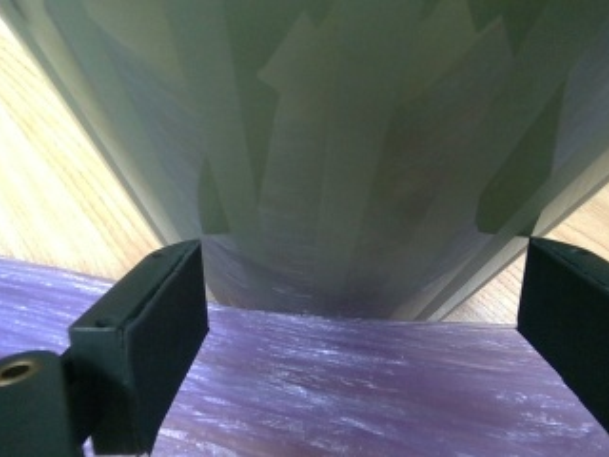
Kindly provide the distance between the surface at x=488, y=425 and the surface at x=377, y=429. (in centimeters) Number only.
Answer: 3.5
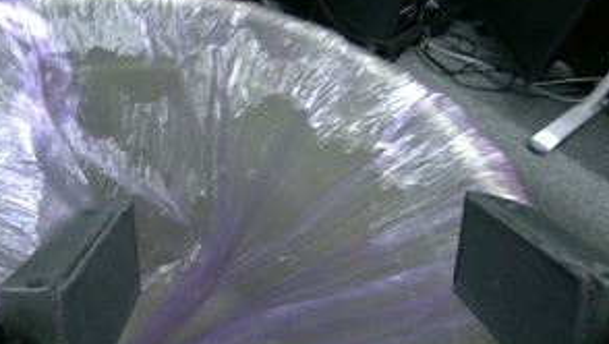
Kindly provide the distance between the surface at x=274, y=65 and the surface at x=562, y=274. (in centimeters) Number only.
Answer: 12.8
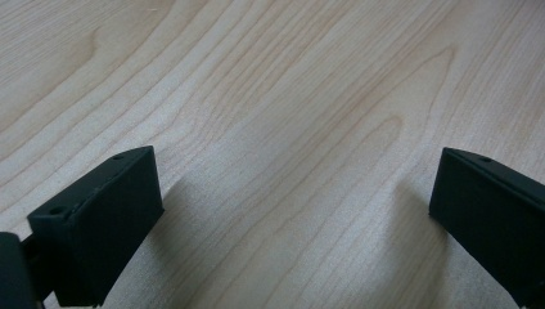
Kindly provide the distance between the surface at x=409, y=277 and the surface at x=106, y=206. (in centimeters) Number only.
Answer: 8.9
